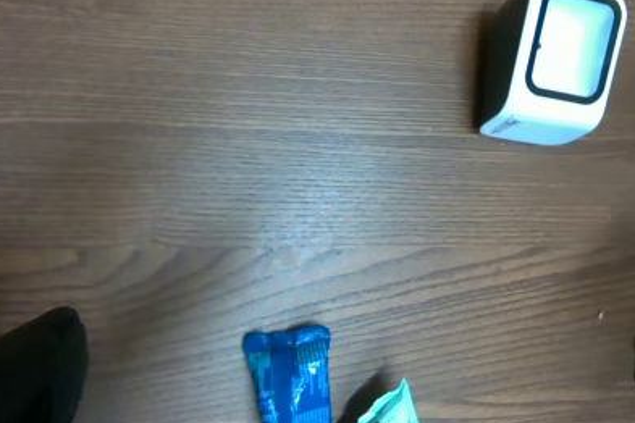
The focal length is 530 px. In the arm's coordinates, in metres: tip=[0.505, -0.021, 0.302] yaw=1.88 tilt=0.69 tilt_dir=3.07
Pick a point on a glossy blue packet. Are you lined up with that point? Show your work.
Glossy blue packet: at (285, 354)
Going straight down, the gripper lands at: (229, 267)
Error right in the picture ≈ 0.039 m
Error up in the picture ≈ -0.059 m
Picture right, in the arm's axes = (cos(yaw), sin(yaw)) = (cos(1.88), sin(1.88)) = (-0.304, 0.953)
Picture up, in the arm's axes = (-sin(yaw), cos(yaw)) = (-0.953, -0.304)
Move = error right * picture right + error up * picture up = 0.039 * (-0.304, 0.953) + (-0.059) * (-0.953, -0.304) = (0.044, 0.055) m
New position = tip + move = (0.505, -0.021) + (0.044, 0.055) = (0.549, 0.034) m
Distance to move = sqrt(0.044^2 + 0.055^2) = 0.070 m
Lined up (within 0.02 m)? 0.070 >= 0.02, so no
